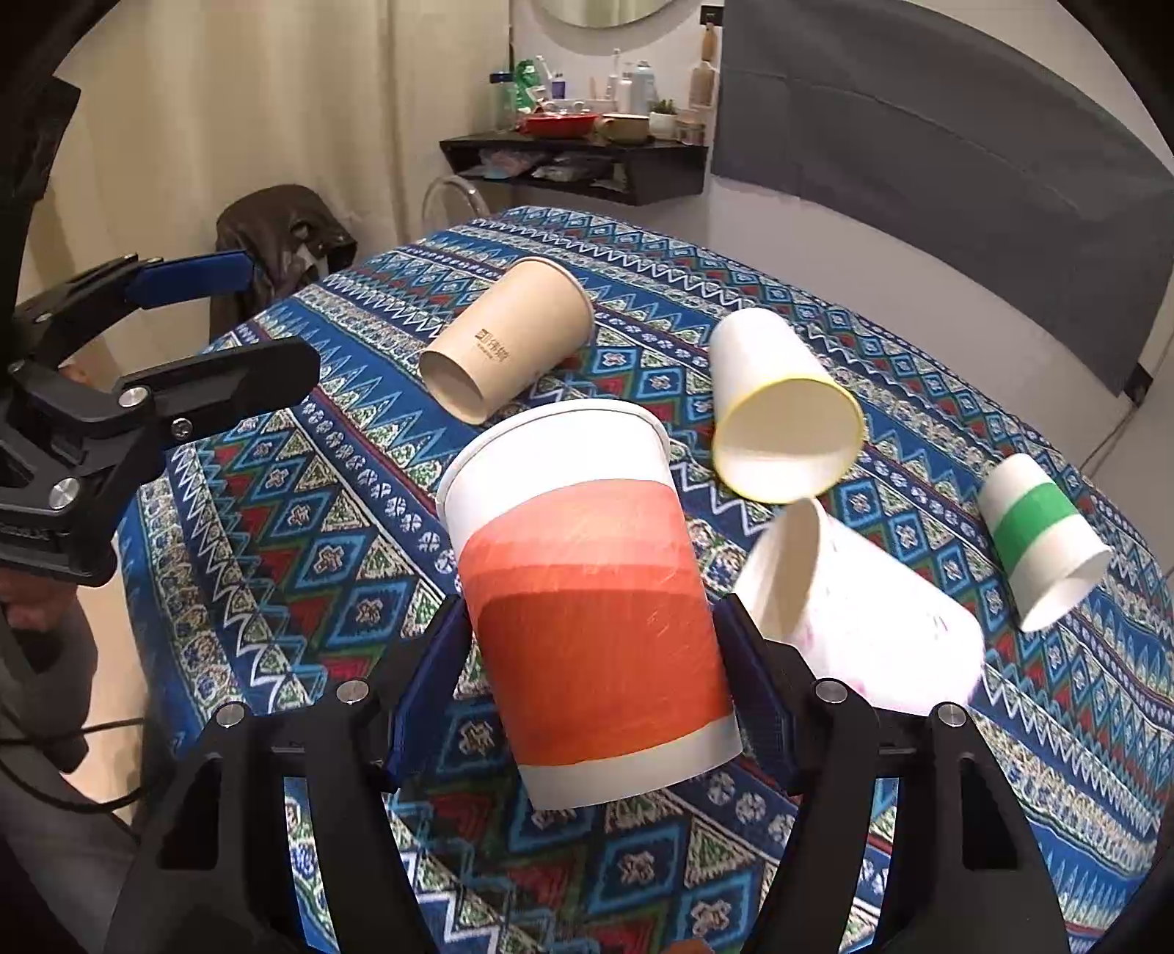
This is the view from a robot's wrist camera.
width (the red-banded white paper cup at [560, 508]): 0.054 m
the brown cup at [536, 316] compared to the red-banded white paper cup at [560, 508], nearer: The red-banded white paper cup
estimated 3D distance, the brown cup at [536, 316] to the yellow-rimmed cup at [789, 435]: 0.142 m
